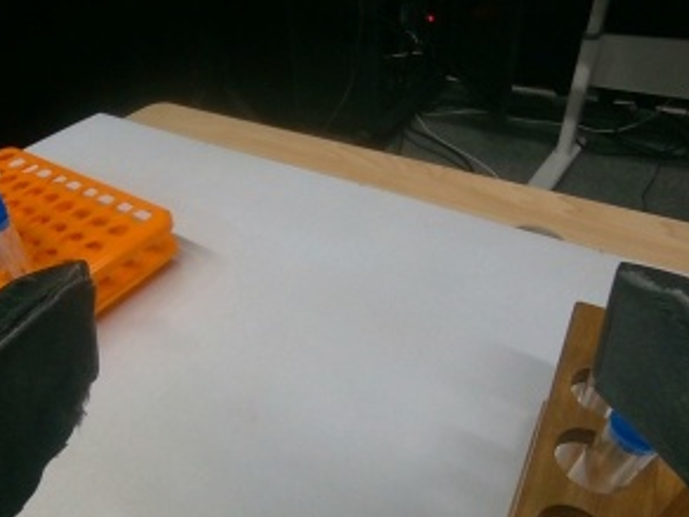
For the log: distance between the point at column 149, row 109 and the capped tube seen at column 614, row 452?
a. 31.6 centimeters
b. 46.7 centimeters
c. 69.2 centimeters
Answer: c.
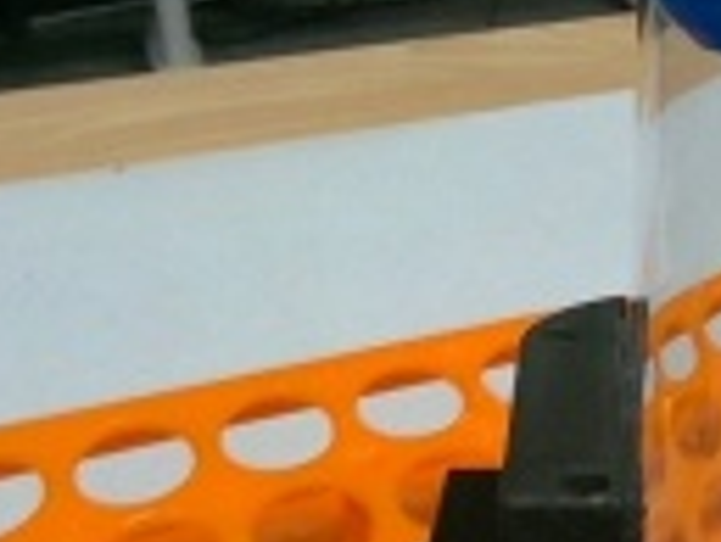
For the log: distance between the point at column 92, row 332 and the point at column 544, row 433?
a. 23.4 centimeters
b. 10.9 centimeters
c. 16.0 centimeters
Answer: a.
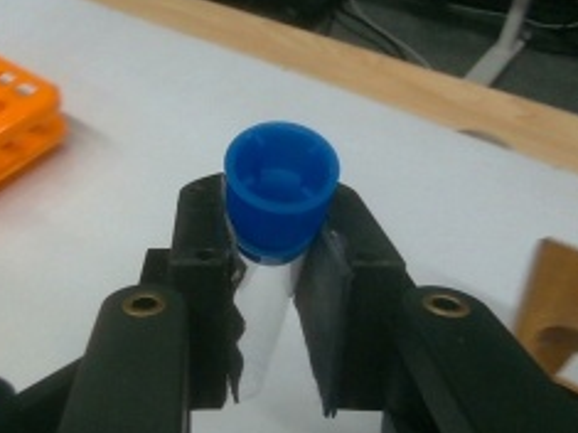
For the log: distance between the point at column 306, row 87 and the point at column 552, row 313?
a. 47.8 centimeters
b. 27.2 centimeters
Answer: b.
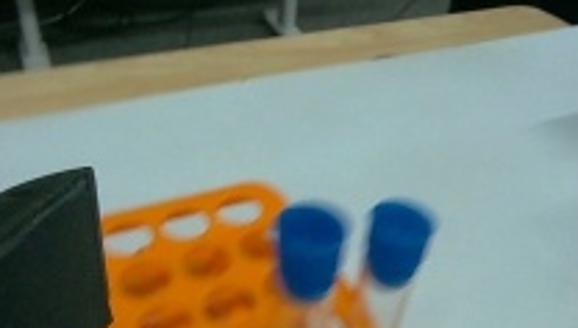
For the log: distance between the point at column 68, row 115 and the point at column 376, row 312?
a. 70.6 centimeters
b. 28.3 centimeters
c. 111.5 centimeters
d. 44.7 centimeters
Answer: b.
